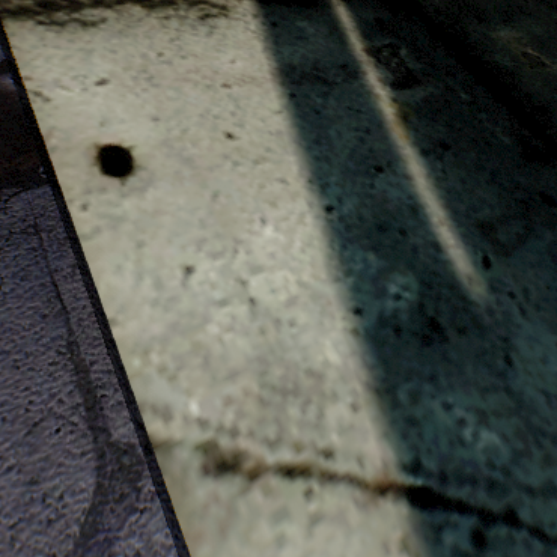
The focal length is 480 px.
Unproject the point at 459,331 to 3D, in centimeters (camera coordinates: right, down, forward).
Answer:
(67, 18, 180)

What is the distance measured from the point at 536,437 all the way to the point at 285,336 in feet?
2.95

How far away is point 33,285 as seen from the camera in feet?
4.78

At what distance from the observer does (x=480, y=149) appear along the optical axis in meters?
2.36

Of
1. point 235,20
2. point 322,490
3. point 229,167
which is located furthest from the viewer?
point 235,20

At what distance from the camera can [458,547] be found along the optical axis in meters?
1.46

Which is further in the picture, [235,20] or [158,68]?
[235,20]

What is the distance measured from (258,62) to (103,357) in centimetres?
161

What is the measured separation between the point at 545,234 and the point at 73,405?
6.62ft

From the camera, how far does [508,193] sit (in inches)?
88.4

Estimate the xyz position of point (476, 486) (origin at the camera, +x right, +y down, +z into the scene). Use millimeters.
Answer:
(599, 613, 1550)

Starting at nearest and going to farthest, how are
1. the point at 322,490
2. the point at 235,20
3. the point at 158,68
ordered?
1. the point at 322,490
2. the point at 158,68
3. the point at 235,20

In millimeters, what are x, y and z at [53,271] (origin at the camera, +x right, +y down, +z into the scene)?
(-681, -31, 1489)

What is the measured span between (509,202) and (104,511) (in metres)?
2.00

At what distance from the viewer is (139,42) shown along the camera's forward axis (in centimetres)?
214

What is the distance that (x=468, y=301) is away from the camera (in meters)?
1.88

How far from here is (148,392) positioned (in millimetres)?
1449

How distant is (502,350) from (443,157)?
0.96 meters

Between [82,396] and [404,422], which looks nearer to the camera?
[82,396]

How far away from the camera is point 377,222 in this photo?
6.44 feet

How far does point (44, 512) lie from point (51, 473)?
0.08 m

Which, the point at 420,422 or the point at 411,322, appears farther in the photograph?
the point at 411,322

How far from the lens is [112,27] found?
2.15m
